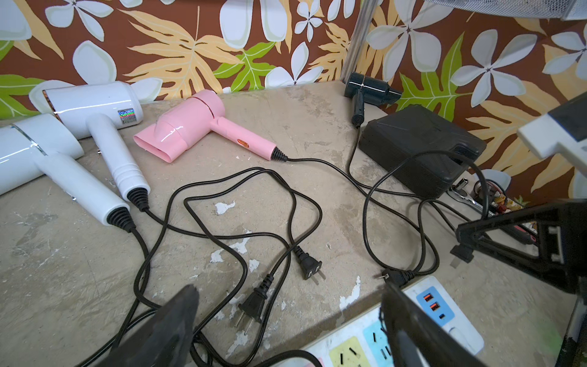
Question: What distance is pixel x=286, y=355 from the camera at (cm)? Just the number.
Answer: 18.1

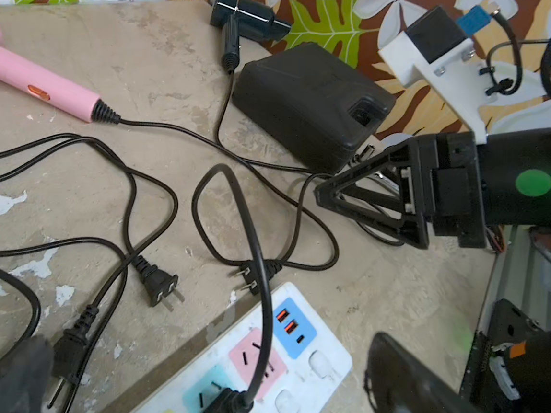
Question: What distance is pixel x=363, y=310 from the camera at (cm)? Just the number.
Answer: 36.6

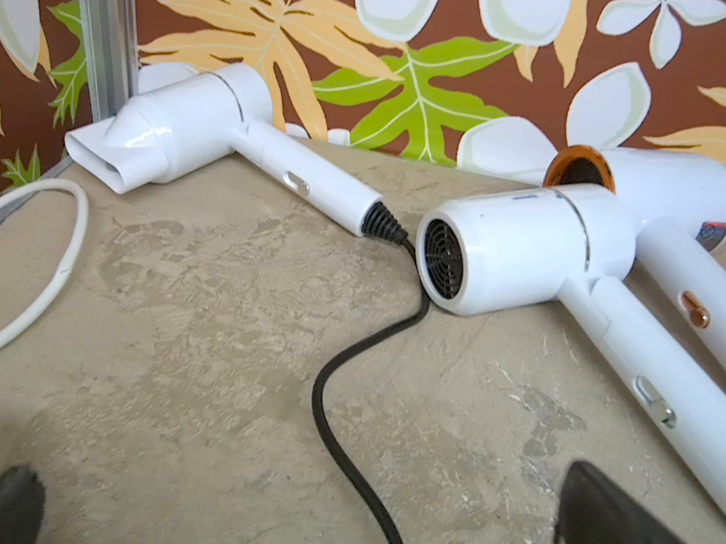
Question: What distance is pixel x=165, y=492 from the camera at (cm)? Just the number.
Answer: 22.7

